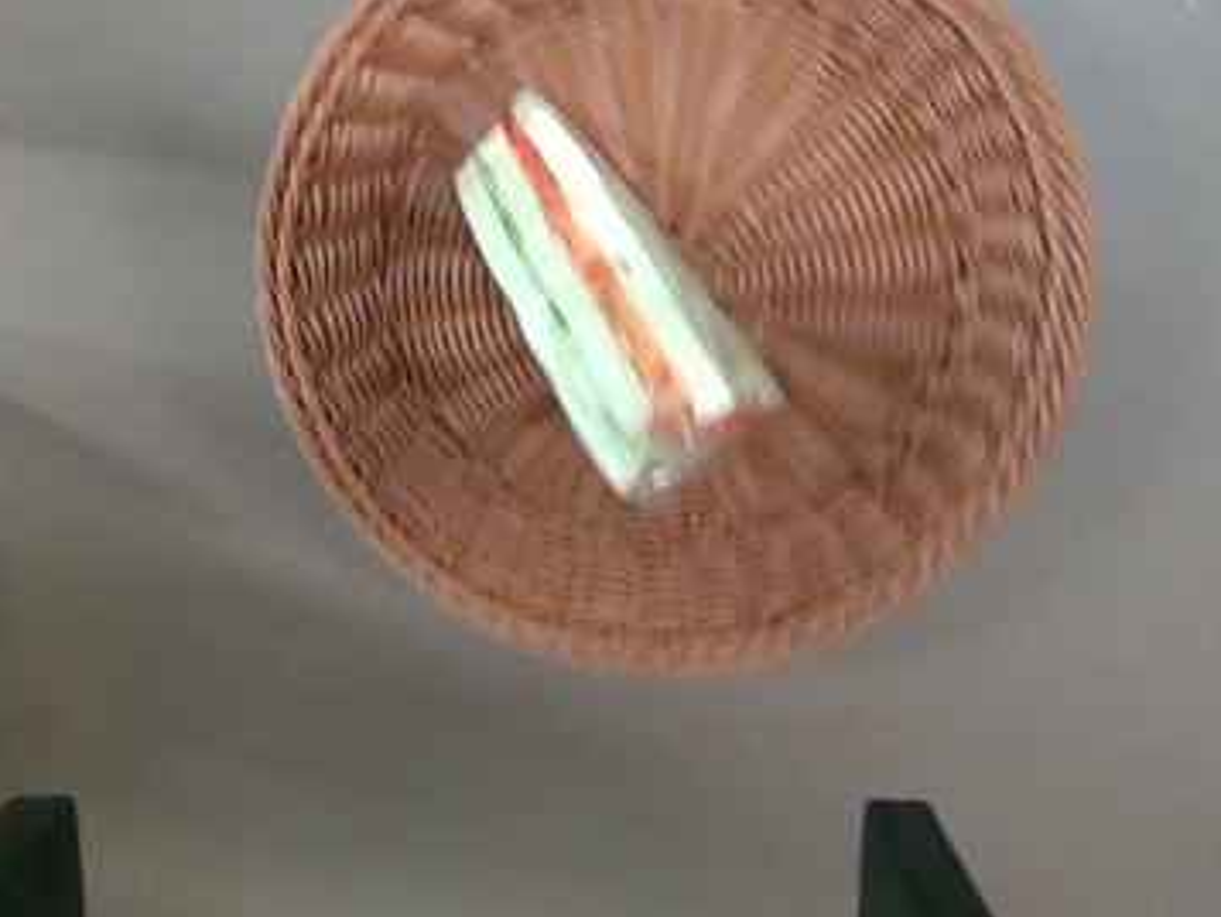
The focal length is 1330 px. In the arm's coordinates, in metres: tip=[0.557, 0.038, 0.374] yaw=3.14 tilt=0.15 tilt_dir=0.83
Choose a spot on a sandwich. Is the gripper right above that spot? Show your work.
Sandwich: pixel (613, 295)
Where the gripper would land: (620, 330)
Error right in the picture ≈ -0.003 m
Error up in the picture ≈ 0.009 m
Picture right, in the arm's axes = (cos(yaw), sin(yaw)) = (cos(3.14), sin(3.14)) = (-1.000, 0.002)
Picture up, in the arm's axes = (-sin(yaw), cos(yaw)) = (-0.002, -1.000)
Move = error right × picture right + error up × picture up = -0.003 × (-1.000, 0.002) + 0.009 × (-0.002, -1.000) = (0.003, -0.009) m
Goal = tip + move = (0.557, 0.038) + (0.003, -0.009) = (0.560, 0.029) m
Distance to move = √(0.003² + (-0.009)²) = 0.009 m
Lined up (within 0.02 m)? 0.009 < 0.02, so yes
